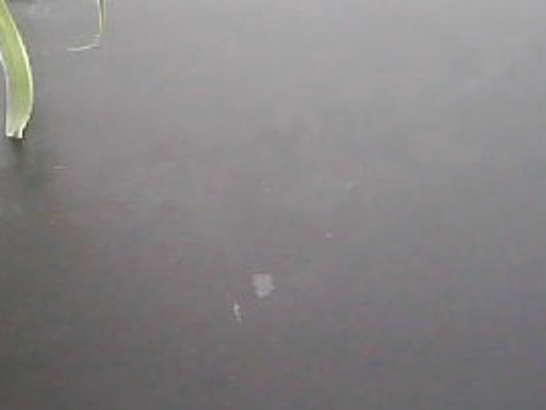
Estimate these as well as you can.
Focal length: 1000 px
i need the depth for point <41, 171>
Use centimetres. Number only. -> 46.8
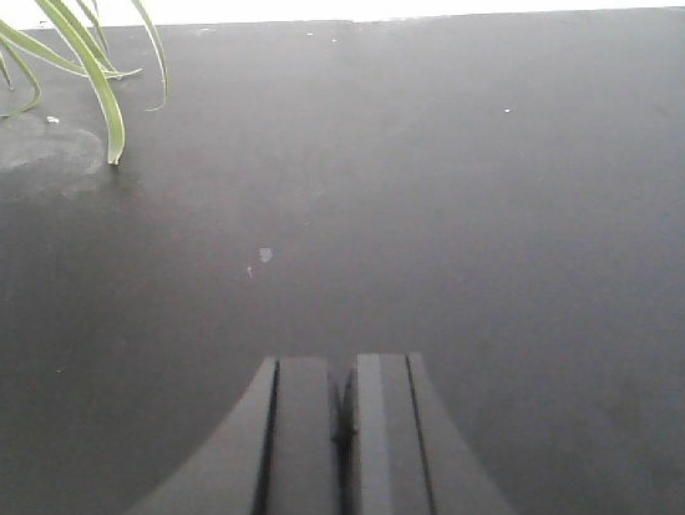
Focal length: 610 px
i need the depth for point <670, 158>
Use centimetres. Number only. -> 45.3
